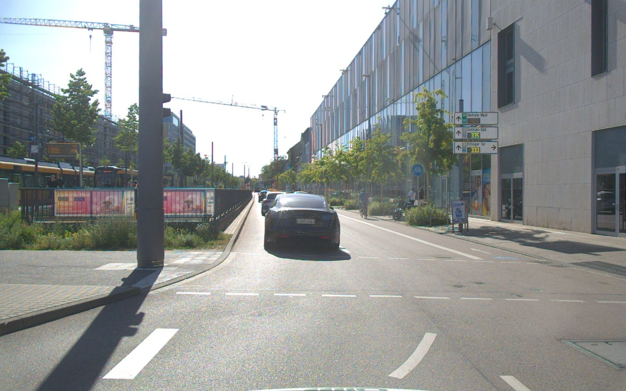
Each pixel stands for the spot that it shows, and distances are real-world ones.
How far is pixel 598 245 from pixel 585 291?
7.97 m

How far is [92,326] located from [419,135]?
75.5 feet

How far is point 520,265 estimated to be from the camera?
12.3m

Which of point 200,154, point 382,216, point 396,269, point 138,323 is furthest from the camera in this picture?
point 200,154

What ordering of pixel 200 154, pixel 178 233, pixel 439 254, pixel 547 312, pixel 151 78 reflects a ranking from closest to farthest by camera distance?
pixel 547 312 → pixel 151 78 → pixel 439 254 → pixel 178 233 → pixel 200 154

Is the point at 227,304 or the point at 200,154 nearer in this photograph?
the point at 227,304

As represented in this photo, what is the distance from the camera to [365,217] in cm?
3253

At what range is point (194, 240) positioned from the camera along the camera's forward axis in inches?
556

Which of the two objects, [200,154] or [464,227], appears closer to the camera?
[464,227]

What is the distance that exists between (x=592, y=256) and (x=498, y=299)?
7416 millimetres

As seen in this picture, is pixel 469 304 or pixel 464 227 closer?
pixel 469 304

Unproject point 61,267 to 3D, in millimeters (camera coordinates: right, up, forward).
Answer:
(-4759, -1326, 9763)

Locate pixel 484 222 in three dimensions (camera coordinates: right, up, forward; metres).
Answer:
(8.22, -1.42, 25.96)

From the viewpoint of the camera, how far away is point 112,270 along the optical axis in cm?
957

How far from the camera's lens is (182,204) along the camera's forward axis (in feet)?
55.0

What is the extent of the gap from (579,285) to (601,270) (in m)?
2.61

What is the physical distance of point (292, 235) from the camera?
12.5 metres

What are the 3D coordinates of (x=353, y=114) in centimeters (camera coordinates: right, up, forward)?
(453, 959, 6771)

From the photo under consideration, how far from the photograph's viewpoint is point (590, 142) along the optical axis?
62.7 ft

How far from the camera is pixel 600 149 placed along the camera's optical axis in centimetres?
1872

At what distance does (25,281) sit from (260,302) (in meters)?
3.96

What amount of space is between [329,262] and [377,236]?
726 cm

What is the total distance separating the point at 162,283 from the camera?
8323mm
